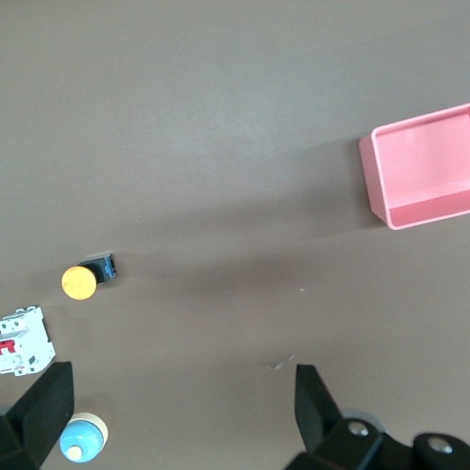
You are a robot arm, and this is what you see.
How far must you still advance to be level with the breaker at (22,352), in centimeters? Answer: 28.8 cm
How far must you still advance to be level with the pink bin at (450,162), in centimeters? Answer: 29.5 cm
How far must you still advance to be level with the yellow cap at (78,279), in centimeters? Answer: 26.1 cm
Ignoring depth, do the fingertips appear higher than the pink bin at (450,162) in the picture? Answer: no
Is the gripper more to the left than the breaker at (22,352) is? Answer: no
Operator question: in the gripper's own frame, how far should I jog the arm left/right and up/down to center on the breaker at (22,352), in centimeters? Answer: left 22.1 cm, then down 11.6 cm
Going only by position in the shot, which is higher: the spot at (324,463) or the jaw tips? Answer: the jaw tips
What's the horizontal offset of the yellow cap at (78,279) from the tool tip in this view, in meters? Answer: left 0.137 m
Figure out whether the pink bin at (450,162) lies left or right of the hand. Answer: right
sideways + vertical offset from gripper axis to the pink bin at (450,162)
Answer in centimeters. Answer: right 29.7 cm, then up 11.5 cm
